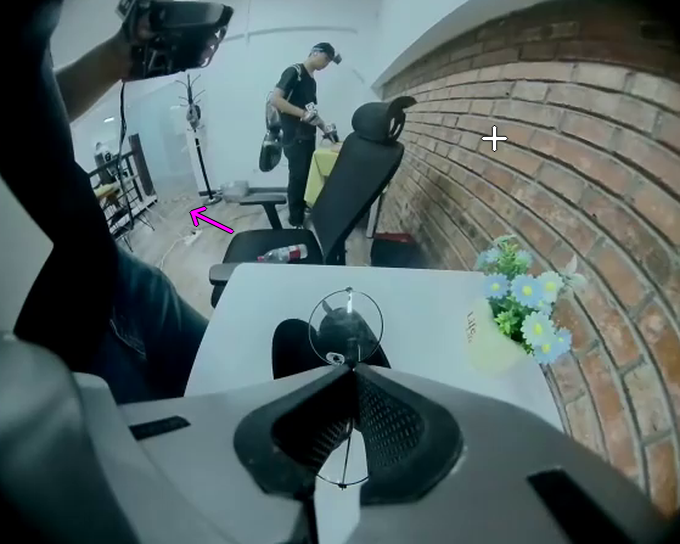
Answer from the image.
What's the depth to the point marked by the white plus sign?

13.4 inches

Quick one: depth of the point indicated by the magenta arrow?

78.4 inches

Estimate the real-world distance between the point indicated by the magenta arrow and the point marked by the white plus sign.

113.5 inches

